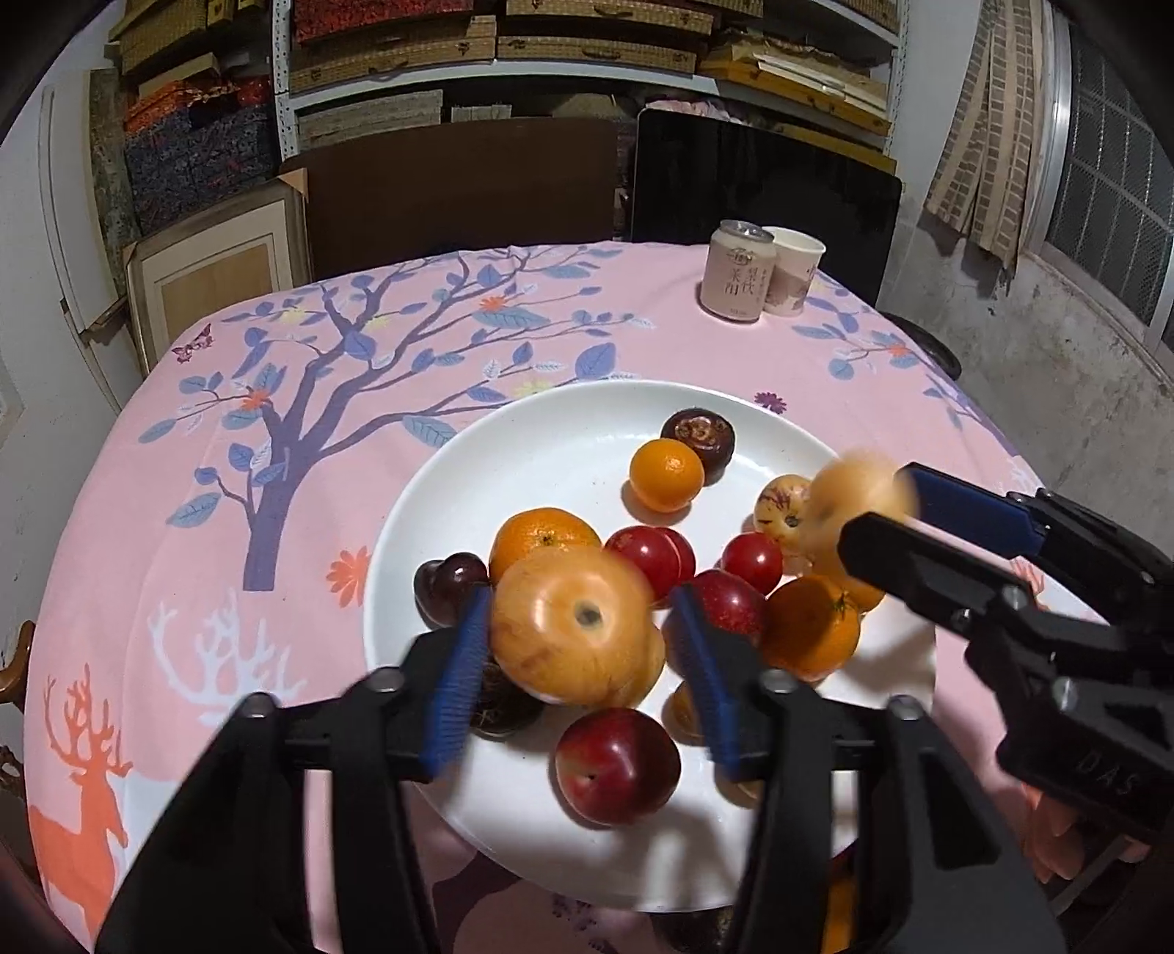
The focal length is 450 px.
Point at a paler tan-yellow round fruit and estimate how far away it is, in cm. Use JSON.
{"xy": [850, 500], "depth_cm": 10.9}
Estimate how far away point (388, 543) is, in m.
0.173
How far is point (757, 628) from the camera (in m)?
0.158
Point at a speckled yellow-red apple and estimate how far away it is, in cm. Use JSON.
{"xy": [781, 507], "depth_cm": 19.6}
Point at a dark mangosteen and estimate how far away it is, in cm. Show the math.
Location: (698, 435)
Endpoints: (677, 411), (728, 464)
Size in pixels = √((728 - 677)² + (464 - 411)²) = 74 px
Physical size ≈ 4.0 cm
Distance from the camera = focal length × physical size / size in pixels = 450 × 4.0 / 74 = 24.3 cm
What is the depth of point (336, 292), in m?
0.405
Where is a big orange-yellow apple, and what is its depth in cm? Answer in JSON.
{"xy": [576, 632], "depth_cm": 10.3}
